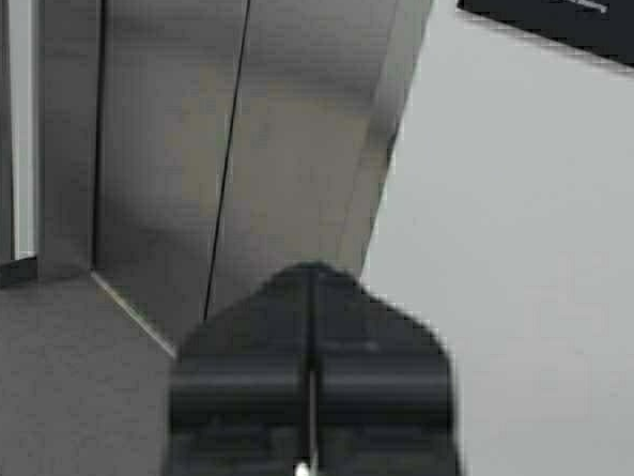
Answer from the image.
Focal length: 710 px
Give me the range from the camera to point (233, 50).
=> 4.7 ft, roughly.
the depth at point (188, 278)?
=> That's 5.7 ft.
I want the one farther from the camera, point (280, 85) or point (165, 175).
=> Probably point (165, 175).
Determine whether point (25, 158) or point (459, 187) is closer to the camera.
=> Point (459, 187) is closer to the camera.
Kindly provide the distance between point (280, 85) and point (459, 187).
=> I'd say 2.1 ft.
